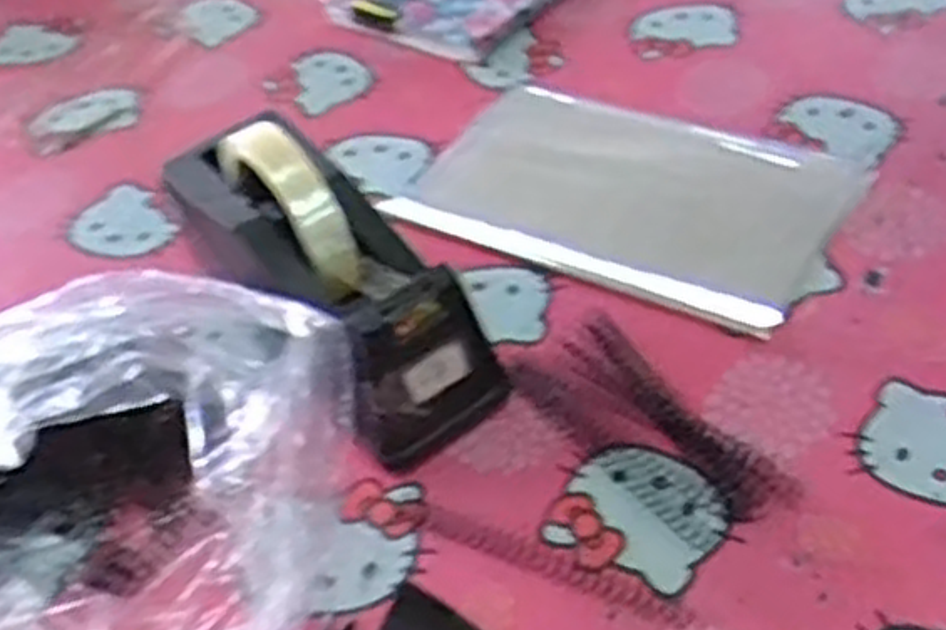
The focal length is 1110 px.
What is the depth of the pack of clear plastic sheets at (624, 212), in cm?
68.2
